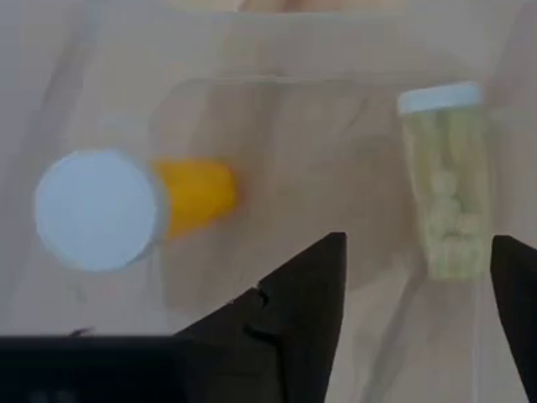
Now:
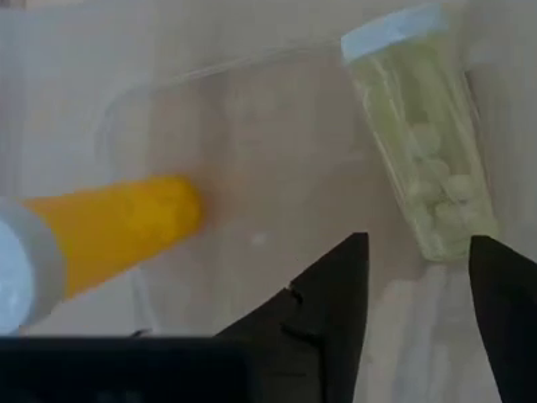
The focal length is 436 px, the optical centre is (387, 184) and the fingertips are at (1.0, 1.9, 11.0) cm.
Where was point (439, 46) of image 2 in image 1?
[474, 116]
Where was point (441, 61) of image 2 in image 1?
[473, 128]
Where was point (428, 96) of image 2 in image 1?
[458, 152]
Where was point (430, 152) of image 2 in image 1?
[451, 193]
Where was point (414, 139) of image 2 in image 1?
[441, 182]
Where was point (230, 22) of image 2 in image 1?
[297, 46]
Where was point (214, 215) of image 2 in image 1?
[244, 201]
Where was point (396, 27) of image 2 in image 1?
[444, 97]
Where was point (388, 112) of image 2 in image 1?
[426, 158]
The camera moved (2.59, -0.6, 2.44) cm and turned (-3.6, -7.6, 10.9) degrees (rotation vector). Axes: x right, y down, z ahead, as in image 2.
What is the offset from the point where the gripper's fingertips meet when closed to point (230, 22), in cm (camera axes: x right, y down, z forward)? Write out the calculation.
Match in image 1: (297, 46)
Lens distortion: small
Corrected for the turn = (297, 46) rotated by (3.6, 7.6, -10.9) degrees = (328, 33)
Disparity in x = 328 - 230 = 98 px
Pixels from centre = 328 - 387 = -59 px
Depth = (focal length * move right - pixels from centre * move ahead) / disparity = (436 * 2.59 - (-59) * 2.44) / 98 = (1129.24 - (-143.96)) / 98 = 1273.2 / 98 = 13.0 cm
Right of the camera = (x - centre x) * depth / focal length = (230 - 387) * 13.0 / 436 = -4.7 cm
Down from the camera = (y - centre y) * depth / focal length = (22 - 184) * 13.0 / 436 = -4.8 cm
Offset = (right, down, depth) - fingertips = (-4.7, -4.8, 13.0) - (1.0, 1.9, 11.0) = (-5.7, -6.7, 2.0) cm
Between the fingers? no
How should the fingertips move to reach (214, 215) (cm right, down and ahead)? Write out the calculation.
Match in image 1: (244, 201)
Lens distortion: small
Corrected for the turn = (244, 201) rotated by (3.6, 7.6, -10.9) degrees = (309, 194)
Disparity in x = 309 - 214 = 95 px
Pixels from centre = 309 - 387 = -78 px
Depth = (focal length * move right - pixels from centre * move ahead) / disparity = (436 * 2.59 - (-78) * 2.44) / 95 = (1129.24 - (-190.32)) / 95 = 1319.56 / 95 = 13.9 cm
Right of the camera = (x - centre x) * depth / focal length = (214 - 387) * 13.9 / 436 = -5.5 cm
Down from the camera = (y - centre y) * depth / focal length = (215 - 184) * 13.9 / 436 = 1.0 cm
Offset = (right, down, depth) - fingertips = (-5.5, 1.0, 13.9) - (1.0, 1.9, 11.0) = (-6.5, -0.9, 2.9) cm
Between the fingers? no
